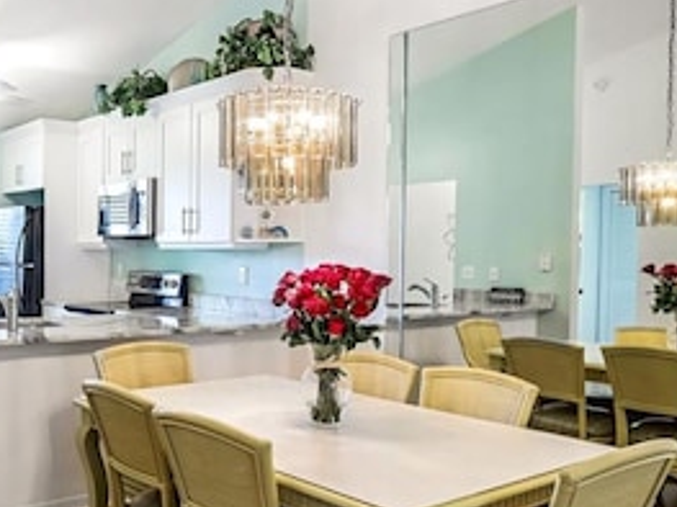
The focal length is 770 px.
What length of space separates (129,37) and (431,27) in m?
2.20

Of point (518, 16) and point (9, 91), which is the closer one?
point (518, 16)

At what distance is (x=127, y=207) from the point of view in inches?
205

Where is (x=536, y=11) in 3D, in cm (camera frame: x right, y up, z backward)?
(79, 101, -352)

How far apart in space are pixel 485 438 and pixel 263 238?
232 centimetres

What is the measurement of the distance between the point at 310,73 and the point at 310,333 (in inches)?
92.5

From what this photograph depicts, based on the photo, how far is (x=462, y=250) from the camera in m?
3.90

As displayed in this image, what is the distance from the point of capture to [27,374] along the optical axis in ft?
10.8

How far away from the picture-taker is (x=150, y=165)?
16.5 ft

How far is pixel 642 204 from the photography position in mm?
3222

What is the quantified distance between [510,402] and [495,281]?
1.04m

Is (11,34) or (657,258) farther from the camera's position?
(11,34)

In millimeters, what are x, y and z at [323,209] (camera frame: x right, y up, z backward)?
(-117, 249, -4477)

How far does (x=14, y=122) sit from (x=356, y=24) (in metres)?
3.44

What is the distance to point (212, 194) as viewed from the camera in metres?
4.54

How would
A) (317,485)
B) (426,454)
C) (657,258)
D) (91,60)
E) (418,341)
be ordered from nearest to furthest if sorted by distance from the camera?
(317,485), (426,454), (657,258), (418,341), (91,60)

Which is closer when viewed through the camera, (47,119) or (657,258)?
(657,258)

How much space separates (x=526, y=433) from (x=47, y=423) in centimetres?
211

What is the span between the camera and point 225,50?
177 inches

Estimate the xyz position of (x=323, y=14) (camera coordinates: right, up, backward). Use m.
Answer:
(-0.12, 1.34, -4.44)

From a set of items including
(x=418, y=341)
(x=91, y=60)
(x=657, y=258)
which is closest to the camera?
(x=657, y=258)

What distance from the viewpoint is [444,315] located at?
3956 millimetres

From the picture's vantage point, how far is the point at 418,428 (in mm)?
2570
